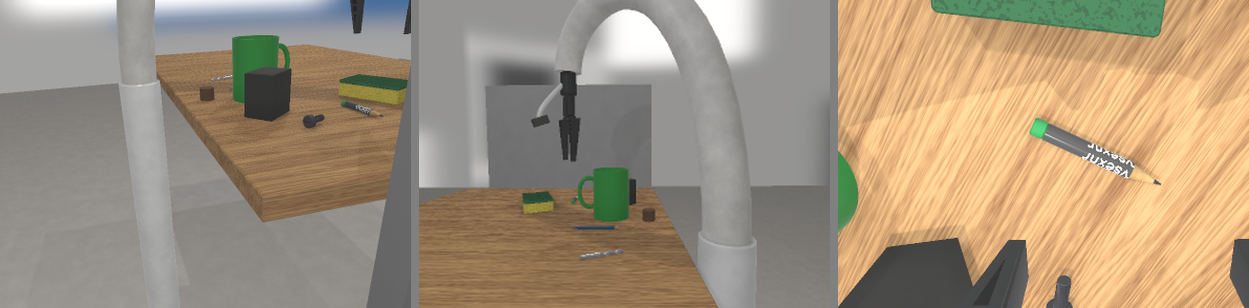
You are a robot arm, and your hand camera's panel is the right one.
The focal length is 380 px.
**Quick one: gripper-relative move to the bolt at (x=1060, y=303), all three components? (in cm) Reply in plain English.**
The fingertips need to go 3 cm to the left, 12 cm down and 10 cm forward.

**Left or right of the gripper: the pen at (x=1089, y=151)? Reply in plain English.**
Going by the photo, left.

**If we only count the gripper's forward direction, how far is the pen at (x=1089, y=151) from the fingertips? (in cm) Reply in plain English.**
I'd say 11 cm.

